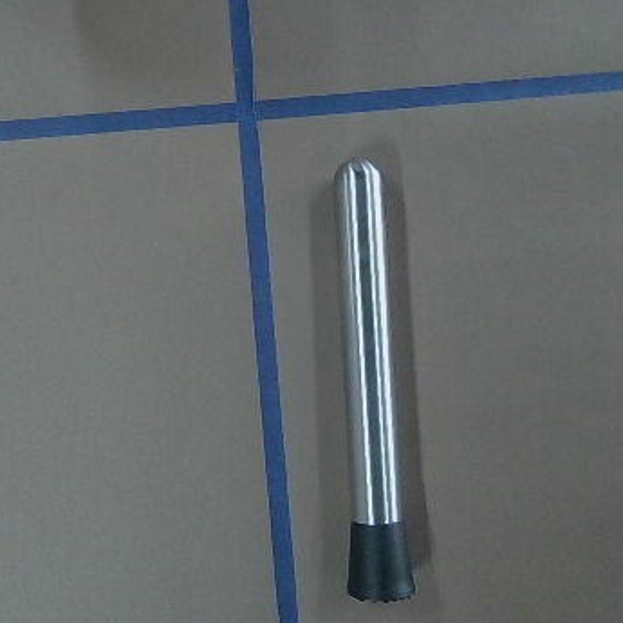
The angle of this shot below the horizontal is 88°.
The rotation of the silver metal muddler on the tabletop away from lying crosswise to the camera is 89°.
